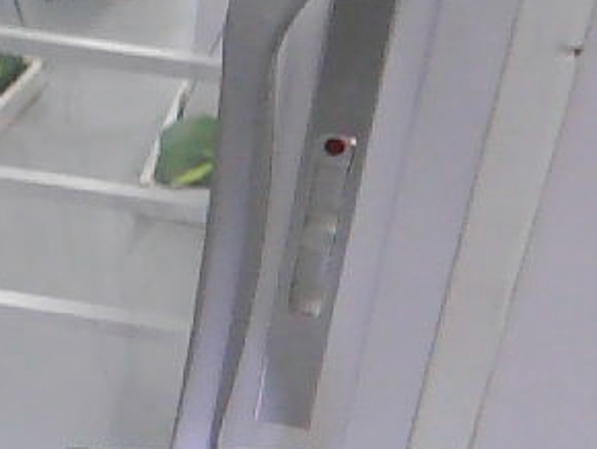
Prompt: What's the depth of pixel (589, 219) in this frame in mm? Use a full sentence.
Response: From the lens, pixel (589, 219) is about 478 mm away.

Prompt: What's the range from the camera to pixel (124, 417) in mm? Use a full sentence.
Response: By my estimate, pixel (124, 417) is 519 mm from the camera.

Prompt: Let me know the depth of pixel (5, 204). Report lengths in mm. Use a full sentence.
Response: The camera is separated from pixel (5, 204) by 464 mm.

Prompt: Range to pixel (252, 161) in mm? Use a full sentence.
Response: The camera depth at pixel (252, 161) is 432 mm.

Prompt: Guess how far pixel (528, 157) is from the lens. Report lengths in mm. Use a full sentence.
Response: Pixel (528, 157) appears at a camera distance of 466 mm.

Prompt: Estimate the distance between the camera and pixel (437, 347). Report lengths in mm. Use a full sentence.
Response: From the viewpoint of this photo, pixel (437, 347) is 497 mm away.

